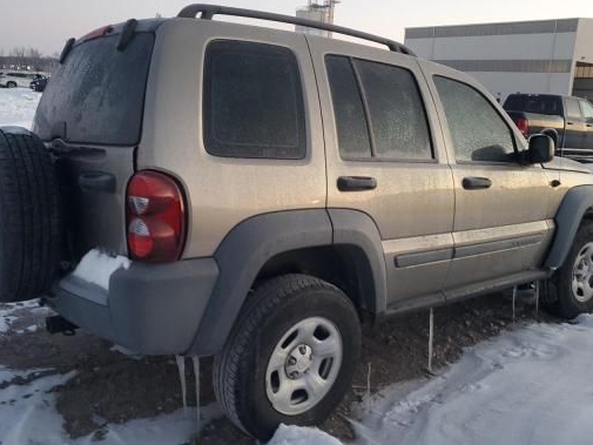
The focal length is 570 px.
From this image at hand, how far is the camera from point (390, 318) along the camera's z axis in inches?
124

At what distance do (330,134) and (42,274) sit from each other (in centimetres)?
148

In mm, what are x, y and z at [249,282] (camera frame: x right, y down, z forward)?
(-204, 259, 2453)

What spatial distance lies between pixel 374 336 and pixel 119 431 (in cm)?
194

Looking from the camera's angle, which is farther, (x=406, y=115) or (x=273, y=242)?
(x=406, y=115)

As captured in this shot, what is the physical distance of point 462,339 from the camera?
4.10 m

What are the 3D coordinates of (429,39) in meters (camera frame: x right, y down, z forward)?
(11.72, -16.18, 50.03)

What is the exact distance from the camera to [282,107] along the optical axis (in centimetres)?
265

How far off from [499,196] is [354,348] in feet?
5.00

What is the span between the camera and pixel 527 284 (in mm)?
4923

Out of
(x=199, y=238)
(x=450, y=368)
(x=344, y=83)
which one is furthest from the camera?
(x=450, y=368)

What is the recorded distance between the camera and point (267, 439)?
103 inches

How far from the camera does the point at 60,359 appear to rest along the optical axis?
3.49 meters

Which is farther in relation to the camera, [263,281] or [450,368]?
[450,368]

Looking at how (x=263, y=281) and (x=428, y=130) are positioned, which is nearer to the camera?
(x=263, y=281)

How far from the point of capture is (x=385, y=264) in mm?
3032

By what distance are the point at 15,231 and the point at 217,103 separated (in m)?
1.01

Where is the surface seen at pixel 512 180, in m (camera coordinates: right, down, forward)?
(1.44, -0.28, 3.77)

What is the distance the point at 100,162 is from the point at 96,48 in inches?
28.1

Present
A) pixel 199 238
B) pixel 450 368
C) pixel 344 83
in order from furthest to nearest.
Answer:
pixel 450 368 > pixel 344 83 > pixel 199 238

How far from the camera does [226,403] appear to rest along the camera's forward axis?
2.55 meters

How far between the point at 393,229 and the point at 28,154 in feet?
5.97

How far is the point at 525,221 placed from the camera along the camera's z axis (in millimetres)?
3943
